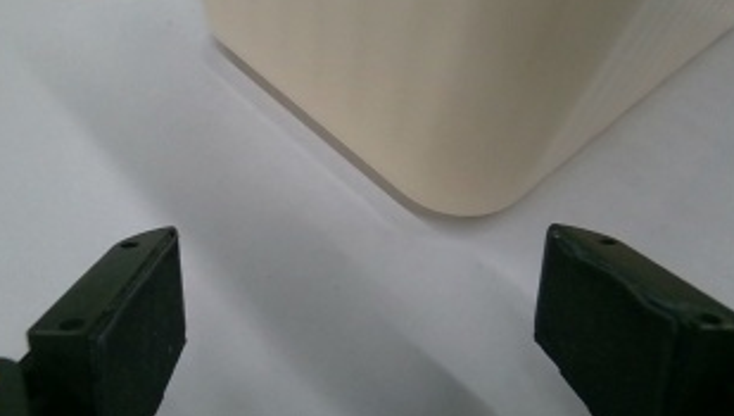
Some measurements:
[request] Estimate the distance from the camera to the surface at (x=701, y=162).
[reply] About 7.3 inches.
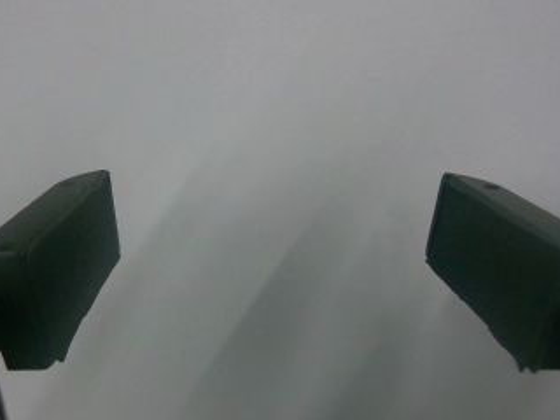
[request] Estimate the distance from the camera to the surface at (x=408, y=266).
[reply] About 5.1 inches.
